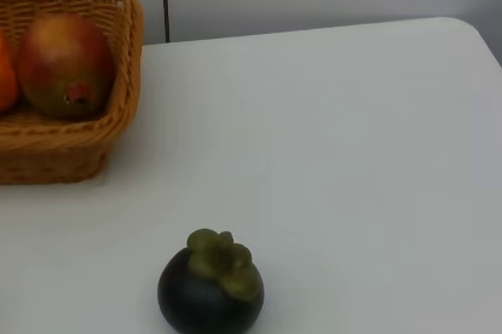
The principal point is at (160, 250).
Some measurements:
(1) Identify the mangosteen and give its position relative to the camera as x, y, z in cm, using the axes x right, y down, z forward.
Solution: (2.8, 2.1, 40.3)
